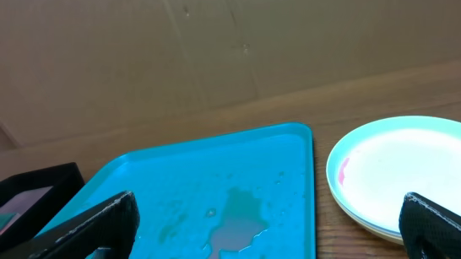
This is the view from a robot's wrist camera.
the smeared plate at (x=428, y=156) approach depth from the jaw tips	20 centimetres
lateral correction for the smeared plate at (x=428, y=156)	19 centimetres to the right
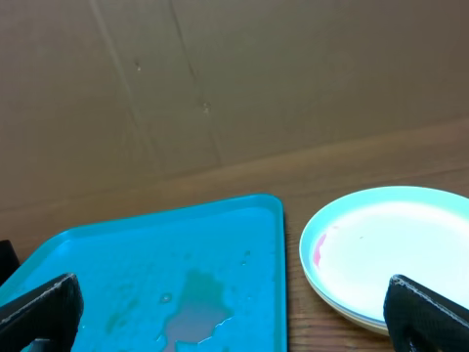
the smeared plate at (x=417, y=233) approach depth from the jaw tips	20 centimetres
lateral correction for the smeared plate at (x=417, y=233)	19 centimetres to the right
